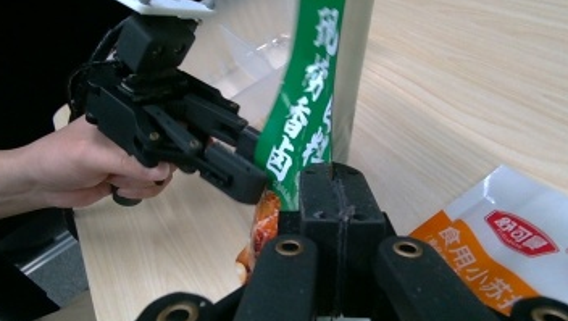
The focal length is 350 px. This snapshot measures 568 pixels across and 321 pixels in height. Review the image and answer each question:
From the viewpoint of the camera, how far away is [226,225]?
31.8cm

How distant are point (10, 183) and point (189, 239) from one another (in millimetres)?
146

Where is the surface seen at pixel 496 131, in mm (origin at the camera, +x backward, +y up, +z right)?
(-294, 25, 181)

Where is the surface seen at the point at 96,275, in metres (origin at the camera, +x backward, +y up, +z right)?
(-0.327, -0.106, -0.174)

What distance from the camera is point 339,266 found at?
7.7 centimetres

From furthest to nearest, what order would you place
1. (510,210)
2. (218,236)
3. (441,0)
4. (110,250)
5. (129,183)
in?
1. (441,0)
2. (110,250)
3. (218,236)
4. (129,183)
5. (510,210)

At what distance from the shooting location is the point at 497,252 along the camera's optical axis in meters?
0.214

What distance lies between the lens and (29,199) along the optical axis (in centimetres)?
29.3

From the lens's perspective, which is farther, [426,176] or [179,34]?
[426,176]

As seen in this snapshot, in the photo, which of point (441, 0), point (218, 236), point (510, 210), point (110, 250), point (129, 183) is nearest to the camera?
point (510, 210)

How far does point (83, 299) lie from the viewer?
0.419 m

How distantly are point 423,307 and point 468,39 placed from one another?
1.330 ft

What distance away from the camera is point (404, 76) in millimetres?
372

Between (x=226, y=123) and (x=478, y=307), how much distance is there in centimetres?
21.7

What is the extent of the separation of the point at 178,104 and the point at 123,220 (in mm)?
176

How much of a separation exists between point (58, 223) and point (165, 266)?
1.247 meters

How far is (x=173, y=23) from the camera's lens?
236 mm

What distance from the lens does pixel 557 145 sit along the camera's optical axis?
268mm

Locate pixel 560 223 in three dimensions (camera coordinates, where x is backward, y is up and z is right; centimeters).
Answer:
(-20.5, -3.8, 16.7)

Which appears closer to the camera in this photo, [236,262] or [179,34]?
[179,34]

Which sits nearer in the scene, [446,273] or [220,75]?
[446,273]

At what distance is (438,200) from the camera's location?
270mm

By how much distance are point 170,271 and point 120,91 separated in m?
0.163
